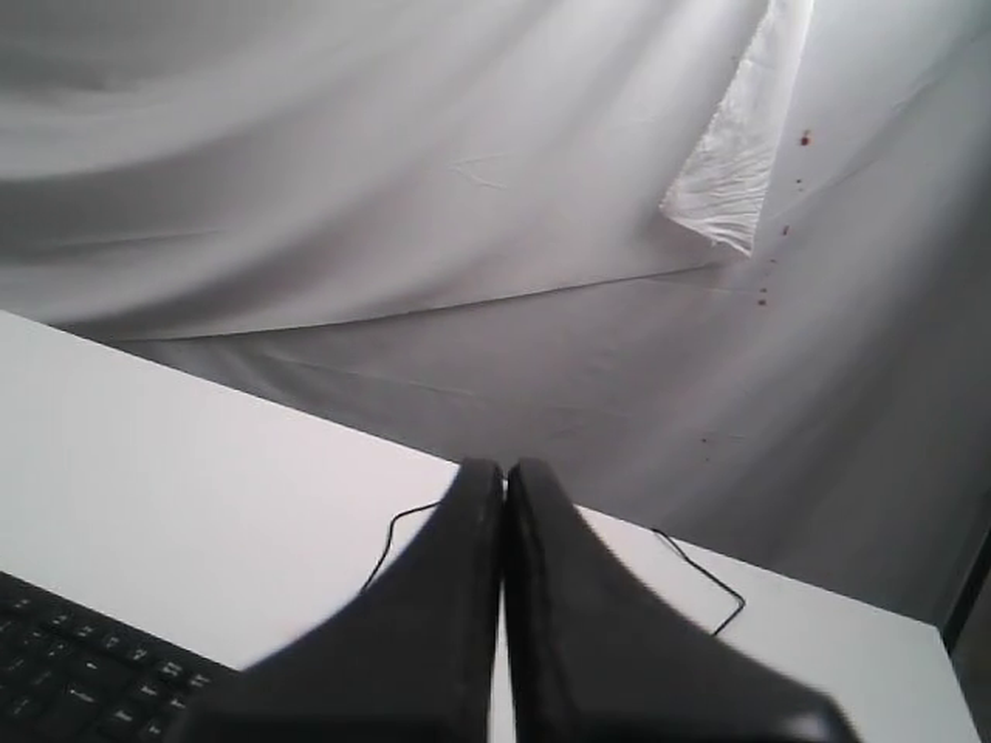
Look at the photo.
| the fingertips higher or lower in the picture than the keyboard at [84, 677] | higher |
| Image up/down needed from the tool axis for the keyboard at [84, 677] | down |
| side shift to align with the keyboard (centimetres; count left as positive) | +23 |
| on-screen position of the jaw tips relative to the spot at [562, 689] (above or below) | above |
